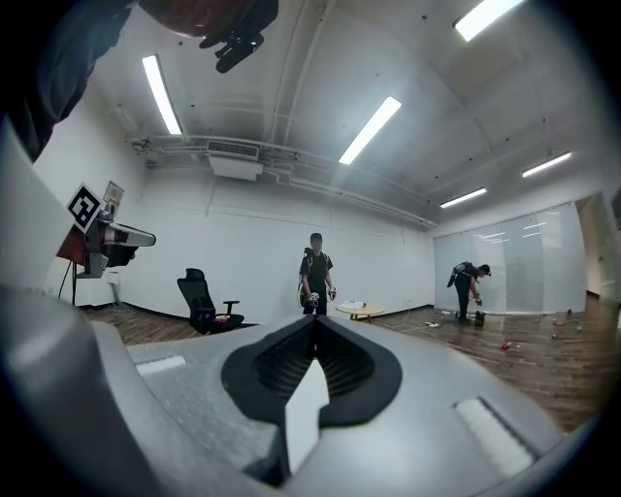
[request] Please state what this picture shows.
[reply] The picture is a wide-angle view, taken from a gripper-mounted camera, of a white-walled room in which two people in dark clothing are present.
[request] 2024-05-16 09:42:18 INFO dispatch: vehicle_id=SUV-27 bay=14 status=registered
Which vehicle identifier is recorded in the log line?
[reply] SUV-27
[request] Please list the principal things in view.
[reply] Two people, an office chair, a low table, ceiling lights, glass panels, a black-and-white marker and gripper parts.
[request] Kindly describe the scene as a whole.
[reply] The scene is an indoor room with white walls, a wood-look floor and long ceiling lights, seen through a fisheye lens. One person stands facing the camera near the centre, while another bends forward near glass panels on the right. Pale gripper parts with a dark central piece fill the foreground, and small items are scattered on the floor.
[request] Which of the two, the spot at pixel (405, 209) or the spot at pixel (249, 264), is further from the camera?
[reply] the spot at pixel (405, 209)
[request] What distance separates the spot at pixel (422, 144) from the camera?
[reply] 2.01 m
[request] What's the distance from my viewpoint to the standing person at (315, 274)?
[reply] 1.89 m
